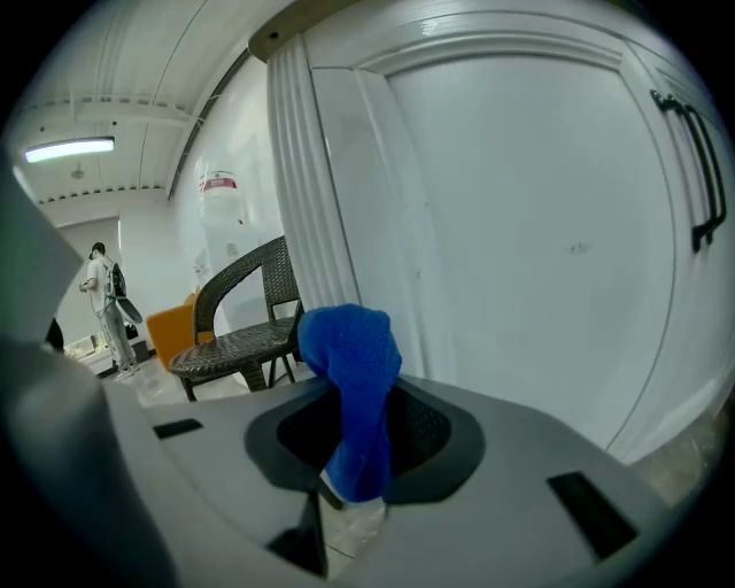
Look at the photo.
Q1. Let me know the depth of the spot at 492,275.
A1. About 80 mm.

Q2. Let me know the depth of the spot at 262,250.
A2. About 638 mm.

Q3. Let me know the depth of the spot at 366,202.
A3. About 93 mm.

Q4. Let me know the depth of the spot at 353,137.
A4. About 85 mm.

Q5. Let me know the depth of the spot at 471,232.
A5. About 79 mm.

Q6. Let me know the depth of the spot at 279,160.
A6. About 107 mm.

